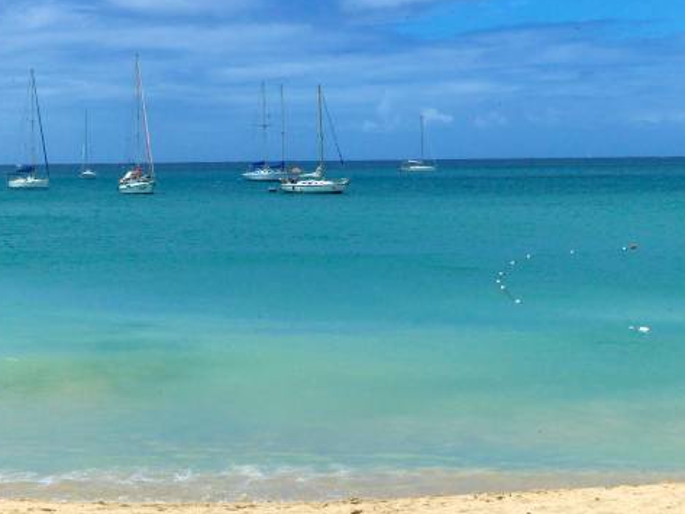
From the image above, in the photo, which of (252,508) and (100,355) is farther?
(100,355)

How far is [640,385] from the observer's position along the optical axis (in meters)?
18.3

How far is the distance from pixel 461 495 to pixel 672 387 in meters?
7.71

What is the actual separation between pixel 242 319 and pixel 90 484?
14.9 metres

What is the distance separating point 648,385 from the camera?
18.3 m

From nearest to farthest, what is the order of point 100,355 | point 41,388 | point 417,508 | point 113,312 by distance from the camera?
point 417,508 → point 41,388 → point 100,355 → point 113,312

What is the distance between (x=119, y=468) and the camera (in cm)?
1325

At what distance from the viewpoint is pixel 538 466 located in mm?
13335

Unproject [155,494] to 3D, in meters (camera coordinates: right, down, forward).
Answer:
(-2.03, 2.58, 12.16)

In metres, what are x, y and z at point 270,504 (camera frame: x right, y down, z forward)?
(-0.74, 2.52, 11.42)

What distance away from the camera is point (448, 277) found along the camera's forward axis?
37.4 metres

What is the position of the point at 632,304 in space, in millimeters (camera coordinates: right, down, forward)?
(7615, 1249, 29441)

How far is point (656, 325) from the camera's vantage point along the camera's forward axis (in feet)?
83.1

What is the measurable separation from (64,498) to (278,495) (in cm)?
228

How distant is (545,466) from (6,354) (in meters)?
12.7

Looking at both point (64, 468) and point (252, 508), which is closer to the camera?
point (252, 508)

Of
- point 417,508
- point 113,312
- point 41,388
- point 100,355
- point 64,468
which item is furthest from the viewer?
point 113,312

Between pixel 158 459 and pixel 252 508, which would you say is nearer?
pixel 252 508

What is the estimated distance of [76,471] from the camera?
13.1 m

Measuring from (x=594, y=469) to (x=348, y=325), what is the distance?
13302mm

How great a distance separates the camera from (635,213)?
77.9m

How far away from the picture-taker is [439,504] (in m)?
11.0

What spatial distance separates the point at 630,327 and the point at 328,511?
15.6m
